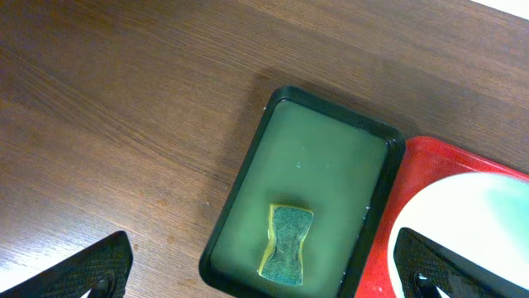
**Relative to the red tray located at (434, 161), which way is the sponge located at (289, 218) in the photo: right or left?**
left

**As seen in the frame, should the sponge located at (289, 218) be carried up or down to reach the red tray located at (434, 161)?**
up

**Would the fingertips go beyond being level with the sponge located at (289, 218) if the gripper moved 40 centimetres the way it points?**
yes

